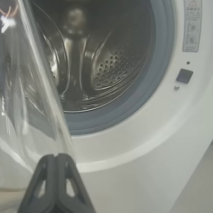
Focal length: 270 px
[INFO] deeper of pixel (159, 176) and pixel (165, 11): pixel (159, 176)
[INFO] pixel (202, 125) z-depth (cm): 50.5
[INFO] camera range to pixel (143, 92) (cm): 48.4
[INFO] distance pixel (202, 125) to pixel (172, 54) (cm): 14.1
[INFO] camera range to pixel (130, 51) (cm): 48.4
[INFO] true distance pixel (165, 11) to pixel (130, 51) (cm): 8.8
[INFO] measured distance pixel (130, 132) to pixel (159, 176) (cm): 11.0
